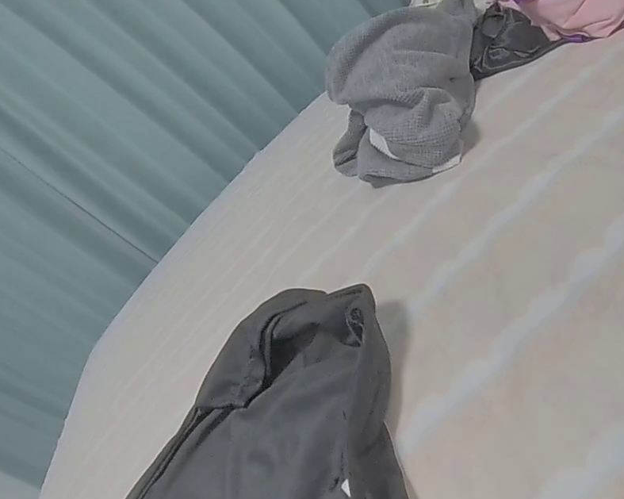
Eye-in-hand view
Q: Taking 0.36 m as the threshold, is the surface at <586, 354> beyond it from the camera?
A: Nope
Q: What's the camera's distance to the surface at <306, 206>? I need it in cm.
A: 54.3 cm
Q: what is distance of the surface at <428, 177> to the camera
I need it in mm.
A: 363 mm
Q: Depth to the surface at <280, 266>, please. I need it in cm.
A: 46.5 cm
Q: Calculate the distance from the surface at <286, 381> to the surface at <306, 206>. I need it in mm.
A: 298 mm
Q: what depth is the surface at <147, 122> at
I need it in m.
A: 1.474 m
